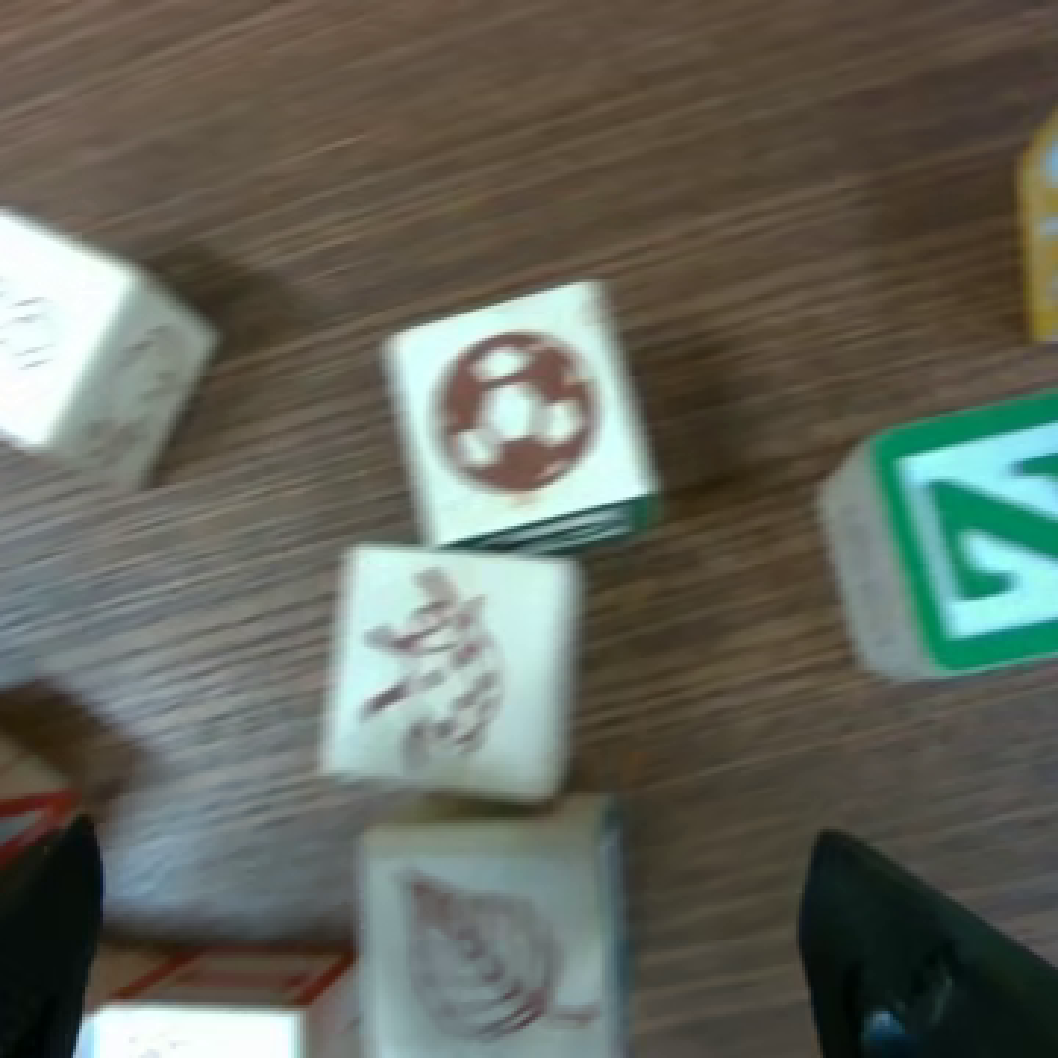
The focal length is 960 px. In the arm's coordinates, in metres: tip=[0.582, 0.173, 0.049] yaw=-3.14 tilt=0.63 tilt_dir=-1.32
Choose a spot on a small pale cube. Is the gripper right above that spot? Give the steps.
Small pale cube: pixel (512, 395)
Going straight down, the gripper lands at: (483, 842)
Offset right in the image ≈ 0.004 m
Offset up in the image ≈ 0.058 m
Image right, in the arm's axes = (cos(yaw), sin(yaw)) = (cos(-3.14), sin(-3.14)) = (-1.000, -0.002)
Image up, in the arm's axes = (-sin(yaw), cos(yaw)) = (0.002, -1.000)
Move = offset right × image right + offset up × image up = 0.004 × (-1.000, -0.002) + 0.058 × (0.002, -1.000) = (-0.004, -0.058) m
Goal = tip + move = (0.582, 0.173) + (-0.004, -0.058) = (0.578, 0.115) m
Length of the move = √((-0.004)² + (-0.058)²) = 0.058 m
Lined up (within 0.02 m)? 0.058 ≥ 0.02, so no
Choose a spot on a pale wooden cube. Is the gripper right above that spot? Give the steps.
Pale wooden cube: pixel (57, 354)
Going straight down, the gripper lands at: (483, 842)
Offset right in the image ≈ -0.065 m
Offset up in the image ≈ 0.068 m
Image right, in the arm's axes = (cos(yaw), sin(yaw)) = (cos(-3.14), sin(-3.14)) = (-1.000, -0.002)
Image up, in the arm's axes = (-sin(yaw), cos(yaw)) = (0.002, -1.000)
Move = offset right × image right + offset up × image up = -0.065 × (-1.000, -0.002) + 0.068 × (0.002, -1.000) = (0.065, -0.068) m
Goal = tip + move = (0.582, 0.173) + (0.065, -0.068) = (0.647, 0.105) m
Length of the move = √(0.065² + (-0.068)²) = 0.094 m
Lined up (within 0.02 m)? 0.094 ≥ 0.02, so no
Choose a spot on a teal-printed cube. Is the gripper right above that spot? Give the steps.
Teal-printed cube: pixel (991, 509)
Going straight down, the gripper lands at: (483, 842)
Offset right in the image ≈ 0.062 m
Offset up in the image ≈ 0.041 m
Image right, in the arm's axes = (cos(yaw), sin(yaw)) = (cos(-3.14), sin(-3.14)) = (-1.000, -0.002)
Image up, in the arm's axes = (-sin(yaw), cos(yaw)) = (0.002, -1.000)
Move = offset right × image right + offset up × image up = 0.062 × (-1.000, -0.002) + 0.041 × (0.002, -1.000) = (-0.062, -0.041) m
Goal = tip + move = (0.582, 0.173) + (-0.062, -0.041) = (0.520, 0.132) m
Length of the move = √((-0.062)² + (-0.041)²) = 0.074 m
Lined up (within 0.02 m)? 0.074 ≥ 0.02, so no
